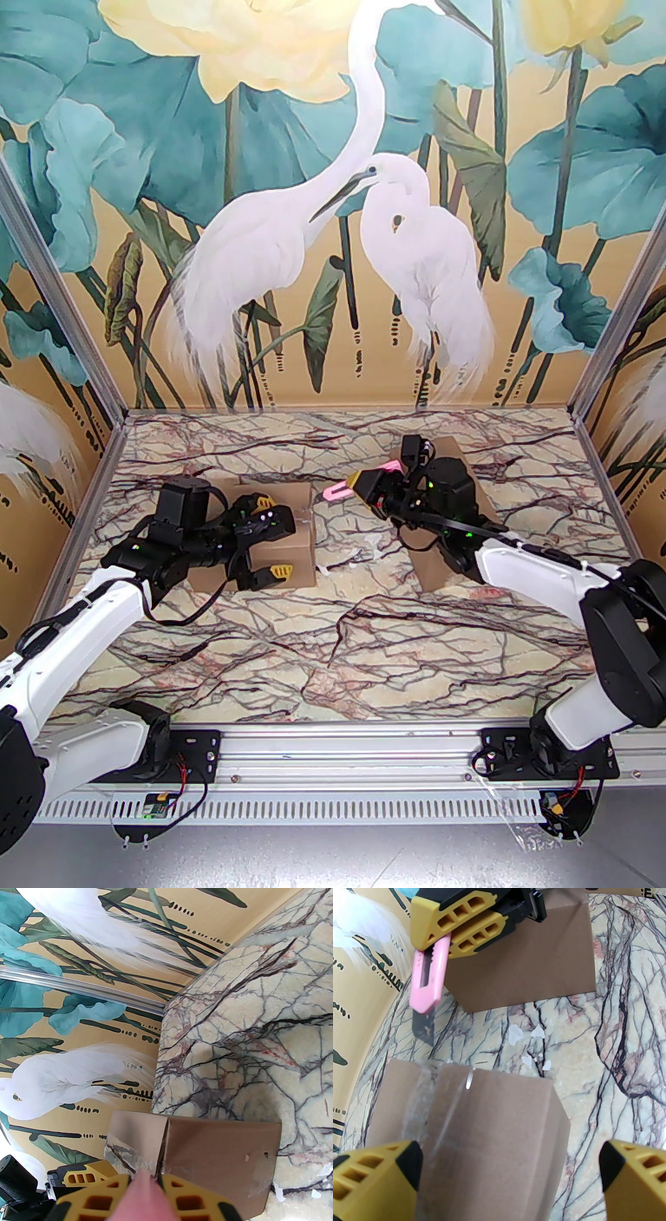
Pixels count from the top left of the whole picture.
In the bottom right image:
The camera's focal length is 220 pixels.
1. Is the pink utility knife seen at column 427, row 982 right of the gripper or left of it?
left
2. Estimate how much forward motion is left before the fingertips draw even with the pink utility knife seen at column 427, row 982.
about 0.077m
